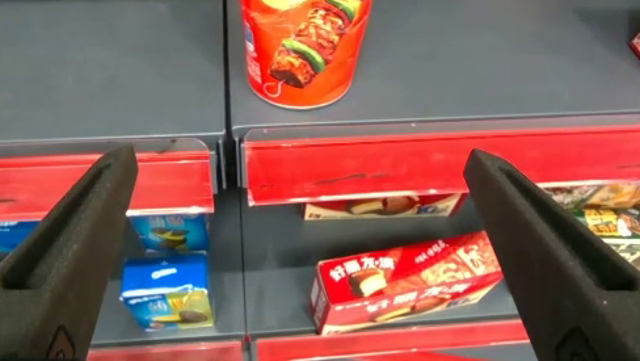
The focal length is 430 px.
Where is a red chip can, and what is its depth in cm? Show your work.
Position in the image: (307, 17)
Edges: (243, 23), (366, 23)
Size in the image = 366 - 243 = 123 px
Actual size ≈ 6.1 cm
Depth = focal length * actual size / size in the image = 430 * 6.1 / 123 = 21.3 cm
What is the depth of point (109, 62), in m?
0.269
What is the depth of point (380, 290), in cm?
44.3
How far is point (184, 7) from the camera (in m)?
0.301
